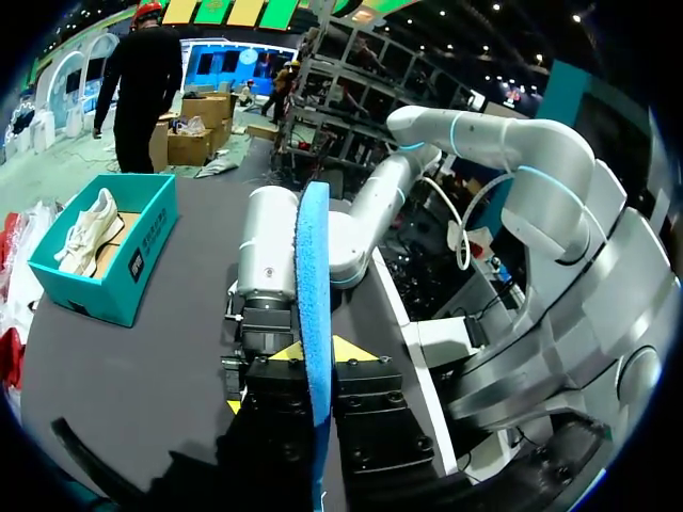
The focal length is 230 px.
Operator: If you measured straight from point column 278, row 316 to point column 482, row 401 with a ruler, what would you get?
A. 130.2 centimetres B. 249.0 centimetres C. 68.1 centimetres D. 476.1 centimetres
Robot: C
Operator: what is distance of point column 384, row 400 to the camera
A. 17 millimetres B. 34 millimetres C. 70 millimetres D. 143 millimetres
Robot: C
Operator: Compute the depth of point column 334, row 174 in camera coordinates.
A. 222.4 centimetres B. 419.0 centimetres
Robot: A
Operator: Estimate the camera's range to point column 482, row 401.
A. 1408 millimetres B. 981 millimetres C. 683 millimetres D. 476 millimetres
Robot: D
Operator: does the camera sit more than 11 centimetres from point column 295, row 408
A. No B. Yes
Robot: A
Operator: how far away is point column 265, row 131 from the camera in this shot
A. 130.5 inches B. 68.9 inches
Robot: A
